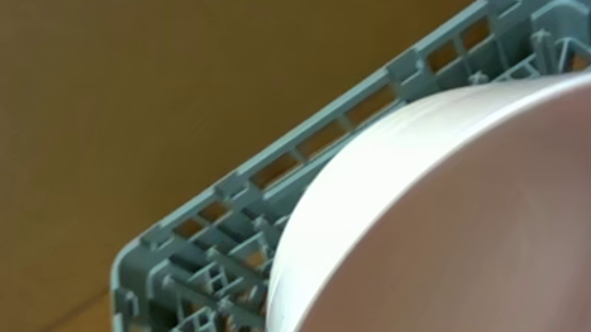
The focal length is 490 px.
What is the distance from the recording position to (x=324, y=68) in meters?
0.494

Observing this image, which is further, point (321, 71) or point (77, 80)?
point (321, 71)

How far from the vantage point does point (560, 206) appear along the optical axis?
0.383ft

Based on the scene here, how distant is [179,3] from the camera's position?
398 millimetres

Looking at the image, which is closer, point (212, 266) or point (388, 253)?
point (388, 253)

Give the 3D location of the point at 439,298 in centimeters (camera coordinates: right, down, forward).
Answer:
(3.7, 3.4, 12.7)

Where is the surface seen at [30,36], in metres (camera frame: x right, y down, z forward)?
(-0.209, -0.102, 0.373)

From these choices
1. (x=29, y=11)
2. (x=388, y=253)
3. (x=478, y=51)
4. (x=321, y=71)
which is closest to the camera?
(x=388, y=253)

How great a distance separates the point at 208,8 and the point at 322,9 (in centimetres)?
10.5

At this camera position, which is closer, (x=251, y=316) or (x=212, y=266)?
(x=251, y=316)

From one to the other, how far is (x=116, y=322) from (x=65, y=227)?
0.146 metres

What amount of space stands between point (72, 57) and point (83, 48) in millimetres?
12

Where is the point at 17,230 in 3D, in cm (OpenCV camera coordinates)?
(-29.7, 6.9, 50.0)

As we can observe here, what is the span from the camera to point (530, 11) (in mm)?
429

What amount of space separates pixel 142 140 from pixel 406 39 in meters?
0.286

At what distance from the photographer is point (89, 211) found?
0.518m

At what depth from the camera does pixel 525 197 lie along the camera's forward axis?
11.6 cm

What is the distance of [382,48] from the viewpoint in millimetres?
503

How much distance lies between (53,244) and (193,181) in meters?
0.174

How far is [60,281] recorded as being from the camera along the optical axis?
58.1 cm

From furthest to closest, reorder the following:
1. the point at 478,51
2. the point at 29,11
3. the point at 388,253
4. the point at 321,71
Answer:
1. the point at 321,71
2. the point at 478,51
3. the point at 29,11
4. the point at 388,253

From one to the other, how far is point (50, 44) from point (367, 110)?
0.278 metres

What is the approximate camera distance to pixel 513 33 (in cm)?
44.2
